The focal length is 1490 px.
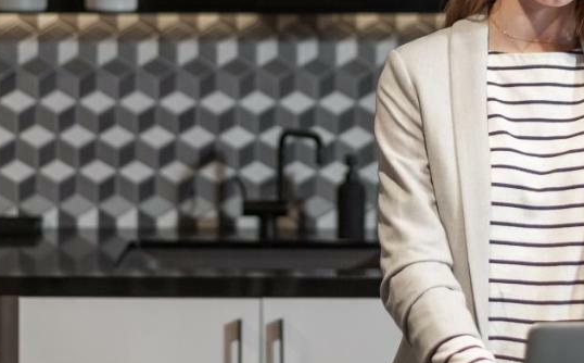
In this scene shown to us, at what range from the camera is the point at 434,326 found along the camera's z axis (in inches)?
74.3

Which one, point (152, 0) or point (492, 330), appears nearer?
point (492, 330)

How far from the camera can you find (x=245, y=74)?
12.7 feet

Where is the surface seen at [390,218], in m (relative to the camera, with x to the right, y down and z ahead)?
(0.13, 0.05, 2.02)

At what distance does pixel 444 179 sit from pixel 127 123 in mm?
1992

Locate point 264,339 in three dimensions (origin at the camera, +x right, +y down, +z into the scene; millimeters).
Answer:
(-60, 345, 3299)

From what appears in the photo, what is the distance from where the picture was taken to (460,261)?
2004 millimetres

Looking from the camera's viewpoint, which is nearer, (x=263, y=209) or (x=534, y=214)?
(x=534, y=214)

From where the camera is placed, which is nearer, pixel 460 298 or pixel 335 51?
pixel 460 298

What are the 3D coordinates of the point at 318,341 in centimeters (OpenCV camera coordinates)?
(6, 35, 329)

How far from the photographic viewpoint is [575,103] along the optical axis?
205 centimetres

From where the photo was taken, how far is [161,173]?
3.90 m

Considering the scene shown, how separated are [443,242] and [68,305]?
4.84 ft

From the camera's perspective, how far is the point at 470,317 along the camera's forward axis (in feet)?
6.41

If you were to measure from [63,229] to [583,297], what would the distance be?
2.12m

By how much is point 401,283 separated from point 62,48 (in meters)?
2.09

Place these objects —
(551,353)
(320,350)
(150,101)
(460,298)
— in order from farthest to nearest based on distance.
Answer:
(150,101), (320,350), (460,298), (551,353)

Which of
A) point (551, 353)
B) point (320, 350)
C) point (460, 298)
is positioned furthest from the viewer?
point (320, 350)

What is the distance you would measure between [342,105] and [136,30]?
0.57 metres

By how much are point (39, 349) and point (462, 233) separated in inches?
61.4

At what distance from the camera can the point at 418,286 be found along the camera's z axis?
76.6 inches

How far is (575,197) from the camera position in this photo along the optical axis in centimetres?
202

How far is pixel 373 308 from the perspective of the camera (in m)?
3.28
